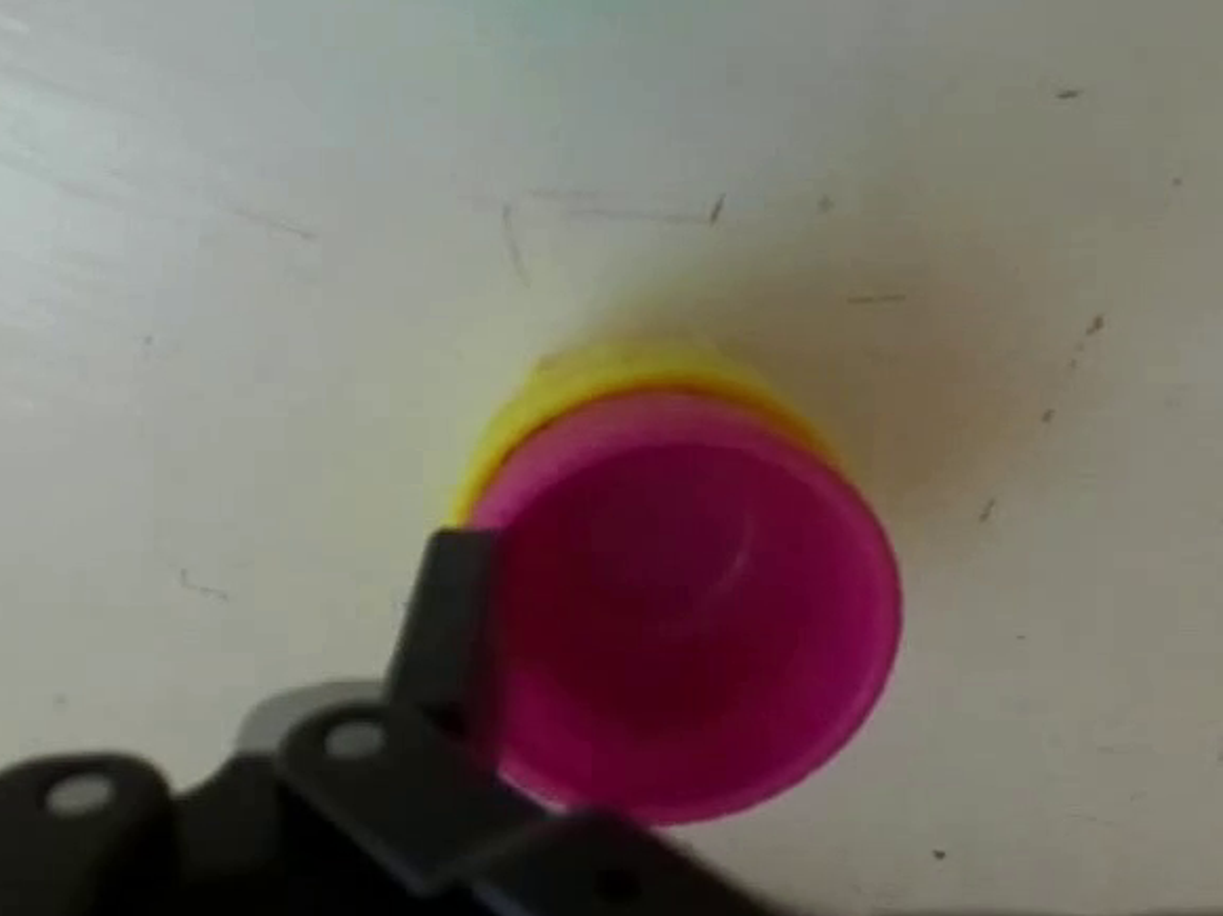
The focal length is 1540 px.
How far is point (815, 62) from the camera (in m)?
0.226
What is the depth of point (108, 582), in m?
0.247
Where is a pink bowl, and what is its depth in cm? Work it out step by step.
Location: (695, 563)
Endpoints: (666, 393), (714, 816)
Size in pixels = sqrt((714 - 666)^2 + (816 - 393)^2) = 426 px
True size ≈ 5.8 cm
Distance from the camera = focal length * true size / size in pixels = 1540 * 5.8 / 426 = 21.0 cm
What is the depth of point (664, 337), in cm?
24.0
